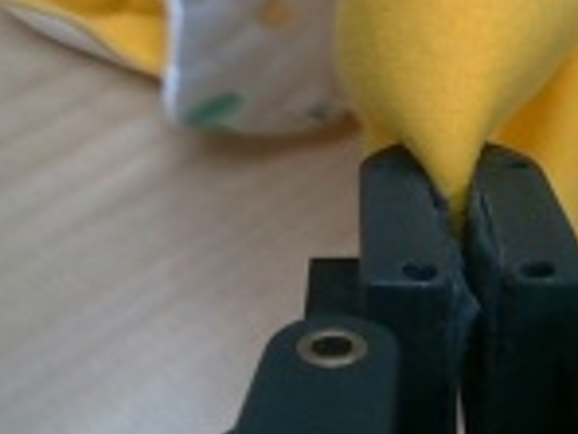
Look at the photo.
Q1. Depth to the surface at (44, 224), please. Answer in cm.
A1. 19.2 cm

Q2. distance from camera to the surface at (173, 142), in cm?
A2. 20.6 cm

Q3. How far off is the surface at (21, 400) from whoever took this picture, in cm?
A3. 17.3 cm

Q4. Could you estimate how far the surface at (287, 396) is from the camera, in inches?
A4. 2.6 in

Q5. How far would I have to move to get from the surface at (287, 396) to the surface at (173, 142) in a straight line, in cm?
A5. 14.5 cm

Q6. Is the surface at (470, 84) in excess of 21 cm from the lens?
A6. No

